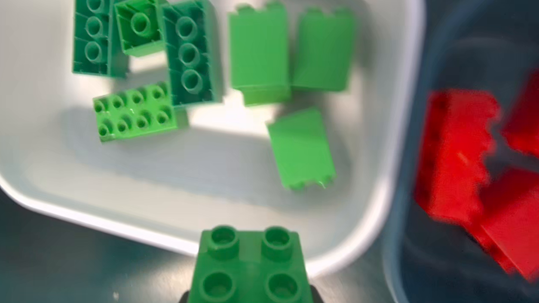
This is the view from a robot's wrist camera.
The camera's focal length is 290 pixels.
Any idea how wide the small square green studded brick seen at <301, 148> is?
Approximately 3.1 centimetres

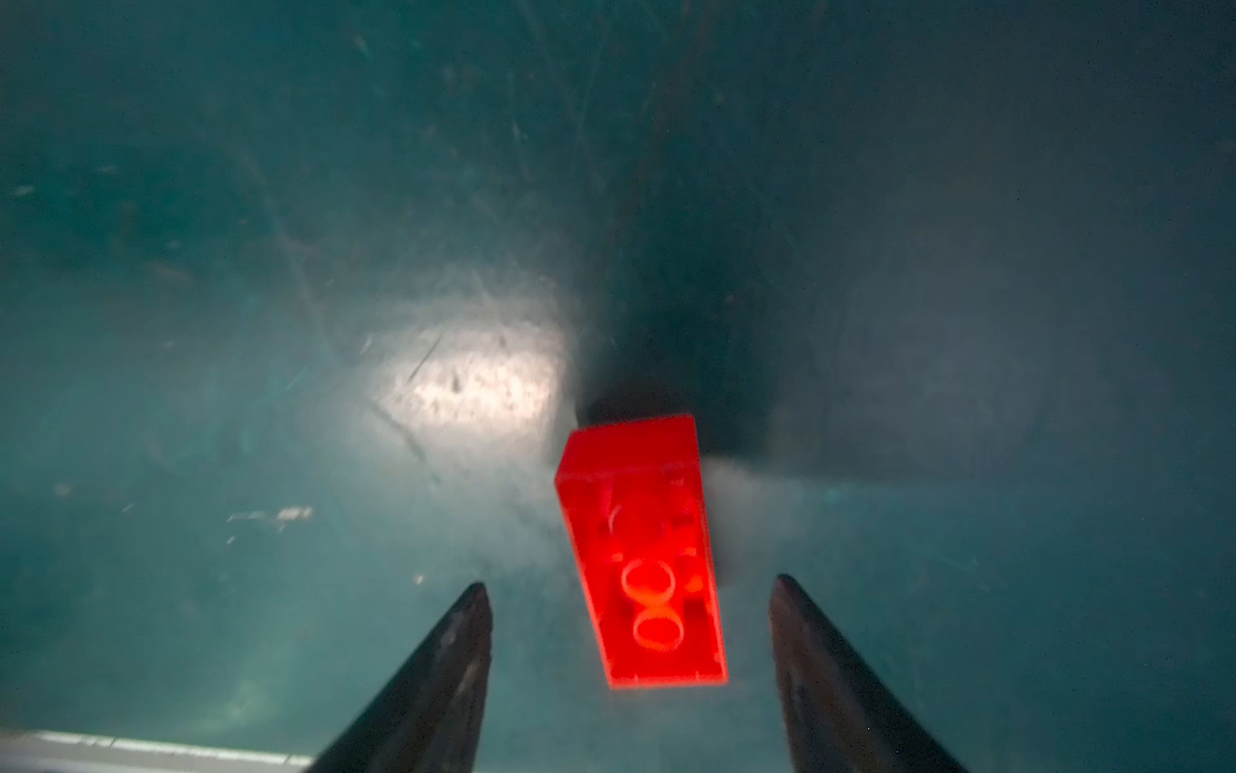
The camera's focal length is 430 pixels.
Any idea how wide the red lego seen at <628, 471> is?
Approximately 3.1 centimetres

